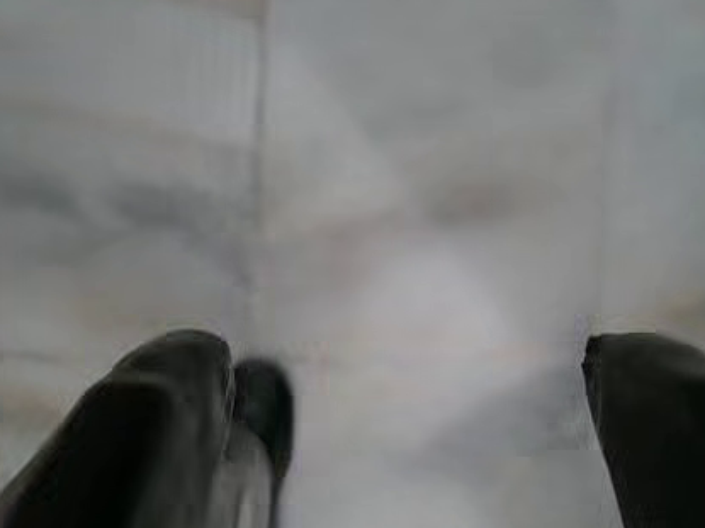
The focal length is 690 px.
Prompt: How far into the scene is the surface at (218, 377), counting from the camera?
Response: 10.6 centimetres.

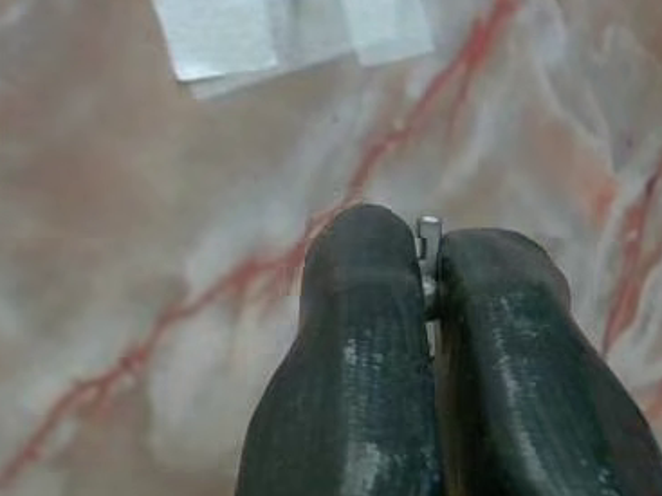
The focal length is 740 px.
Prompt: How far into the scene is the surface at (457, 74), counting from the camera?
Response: 26.9 centimetres.

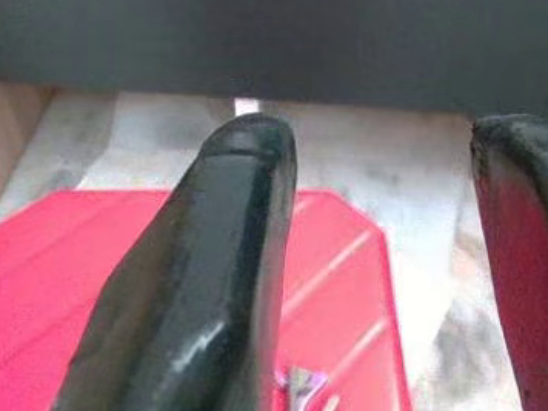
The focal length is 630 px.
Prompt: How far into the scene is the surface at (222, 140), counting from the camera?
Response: 7.8 centimetres.

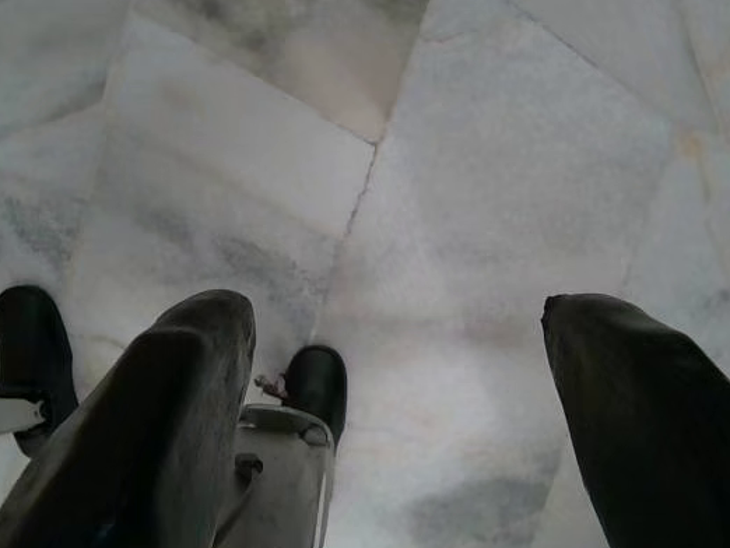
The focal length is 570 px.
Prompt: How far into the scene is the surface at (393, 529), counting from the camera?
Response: 64.0 centimetres.

